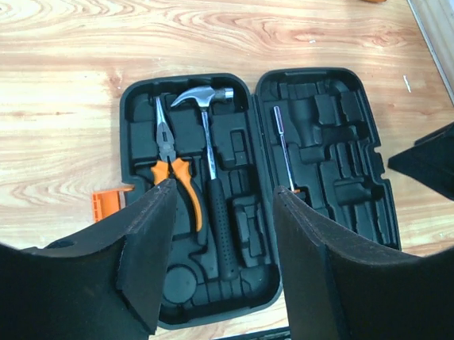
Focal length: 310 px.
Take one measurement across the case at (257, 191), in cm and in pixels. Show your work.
True size ≈ 24.1 cm
Opposite edges: (229, 73), (281, 288)
Size in pixels = √((281 - 229)² + (288 - 73)²) = 221 px
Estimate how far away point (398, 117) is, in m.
0.431
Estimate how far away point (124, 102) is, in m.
0.316
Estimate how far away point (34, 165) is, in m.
0.317
